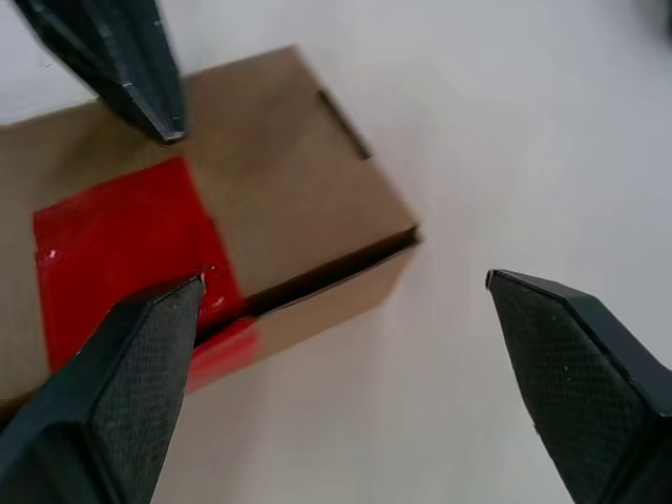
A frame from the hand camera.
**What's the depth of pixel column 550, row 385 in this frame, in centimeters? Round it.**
Close to 8 centimeters.

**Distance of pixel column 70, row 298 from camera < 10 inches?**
yes

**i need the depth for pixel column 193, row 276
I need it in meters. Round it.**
I'd say 0.10 meters.

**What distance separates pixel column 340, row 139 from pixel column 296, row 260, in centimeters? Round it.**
Best guess: 5 centimeters.

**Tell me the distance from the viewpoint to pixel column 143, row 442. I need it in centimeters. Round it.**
The depth is 7 centimeters.

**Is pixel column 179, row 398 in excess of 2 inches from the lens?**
yes

